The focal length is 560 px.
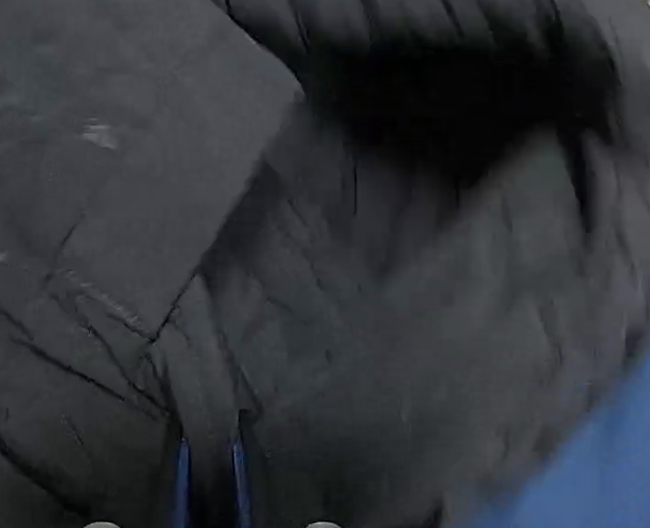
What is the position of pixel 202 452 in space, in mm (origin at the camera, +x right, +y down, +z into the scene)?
(-24, 39, 108)

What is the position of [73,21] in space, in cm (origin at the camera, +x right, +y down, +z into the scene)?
(-6.6, -6.9, 13.3)

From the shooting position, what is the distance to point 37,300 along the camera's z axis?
0.12m

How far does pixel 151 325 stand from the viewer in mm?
120

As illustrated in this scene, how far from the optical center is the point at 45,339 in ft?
0.39

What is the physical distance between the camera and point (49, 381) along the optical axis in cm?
11.8

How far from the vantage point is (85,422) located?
116 mm

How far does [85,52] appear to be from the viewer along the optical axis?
13.3 centimetres

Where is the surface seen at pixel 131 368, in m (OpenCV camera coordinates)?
(-0.043, 0.023, 0.118)

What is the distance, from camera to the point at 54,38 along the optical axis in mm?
132

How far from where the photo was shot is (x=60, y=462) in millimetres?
114

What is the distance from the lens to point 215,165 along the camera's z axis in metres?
0.13
